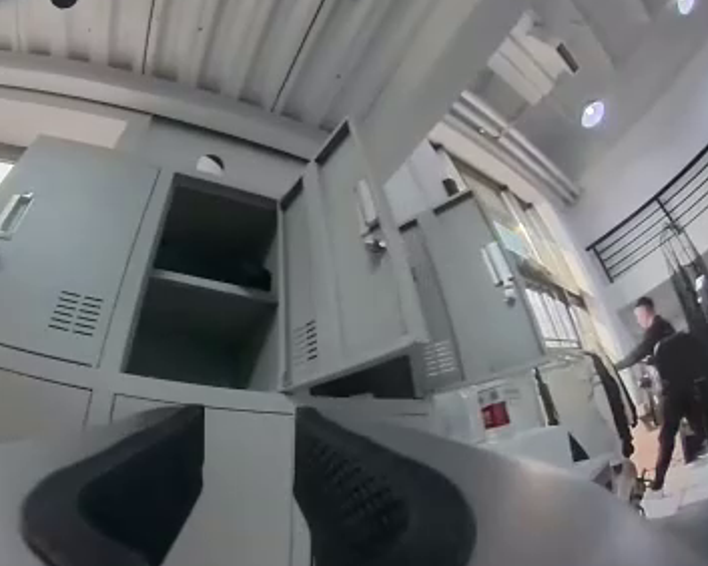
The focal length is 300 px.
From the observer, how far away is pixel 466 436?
672 mm

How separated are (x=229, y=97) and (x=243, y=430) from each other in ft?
5.31

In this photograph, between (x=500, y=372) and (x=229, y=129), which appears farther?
(x=229, y=129)

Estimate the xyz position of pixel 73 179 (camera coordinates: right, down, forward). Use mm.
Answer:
(-505, -194, 380)

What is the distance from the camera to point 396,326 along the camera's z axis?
0.35m

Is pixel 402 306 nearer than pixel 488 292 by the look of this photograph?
Yes

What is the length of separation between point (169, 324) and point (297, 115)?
4.713ft

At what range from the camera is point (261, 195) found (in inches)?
25.14

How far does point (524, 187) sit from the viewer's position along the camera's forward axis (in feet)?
17.21

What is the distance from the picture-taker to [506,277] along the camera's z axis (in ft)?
2.07

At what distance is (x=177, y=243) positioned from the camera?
66.9cm

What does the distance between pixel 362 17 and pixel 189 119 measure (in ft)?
3.23

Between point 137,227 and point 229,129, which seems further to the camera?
point 229,129

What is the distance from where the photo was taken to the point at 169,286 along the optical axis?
48.8 cm

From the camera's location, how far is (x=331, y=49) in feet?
4.23

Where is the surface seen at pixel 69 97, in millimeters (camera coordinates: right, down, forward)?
(-1291, -915, 864)

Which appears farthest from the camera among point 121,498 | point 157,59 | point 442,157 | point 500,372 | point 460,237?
point 442,157

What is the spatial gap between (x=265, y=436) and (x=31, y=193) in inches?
22.91

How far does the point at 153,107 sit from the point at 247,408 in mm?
1472

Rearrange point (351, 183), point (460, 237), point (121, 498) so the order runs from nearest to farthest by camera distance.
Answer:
point (121, 498) → point (351, 183) → point (460, 237)

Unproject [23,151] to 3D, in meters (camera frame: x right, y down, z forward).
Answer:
(-1.658, -0.699, 0.866)

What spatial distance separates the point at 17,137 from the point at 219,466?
1855 millimetres

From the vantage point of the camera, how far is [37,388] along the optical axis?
0.781 feet
